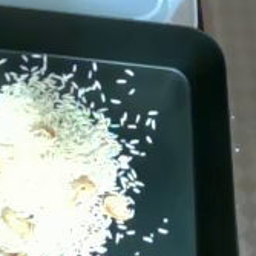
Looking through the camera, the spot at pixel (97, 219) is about 315 millimetres away.
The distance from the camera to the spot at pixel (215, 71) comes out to 341 millimetres.
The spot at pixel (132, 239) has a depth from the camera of 316 millimetres.
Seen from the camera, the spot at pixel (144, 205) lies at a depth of 326 millimetres.
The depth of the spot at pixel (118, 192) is 325 millimetres.
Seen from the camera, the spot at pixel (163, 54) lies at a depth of 358 millimetres.
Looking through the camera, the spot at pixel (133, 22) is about 332 millimetres away.
